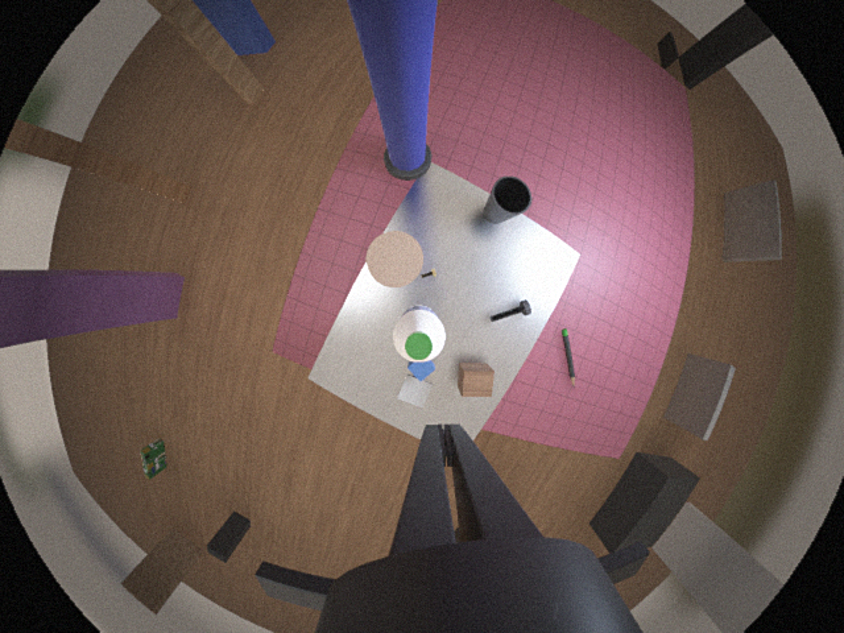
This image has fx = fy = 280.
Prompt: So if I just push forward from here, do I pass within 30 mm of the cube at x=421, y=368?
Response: No

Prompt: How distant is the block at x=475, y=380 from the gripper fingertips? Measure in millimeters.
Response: 336

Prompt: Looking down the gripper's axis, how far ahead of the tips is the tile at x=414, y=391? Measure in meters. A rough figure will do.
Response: 0.37

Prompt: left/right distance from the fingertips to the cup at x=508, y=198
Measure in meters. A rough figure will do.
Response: right 0.14

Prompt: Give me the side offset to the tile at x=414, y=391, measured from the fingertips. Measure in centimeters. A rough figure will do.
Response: left 3

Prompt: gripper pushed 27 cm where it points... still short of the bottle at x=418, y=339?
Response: No

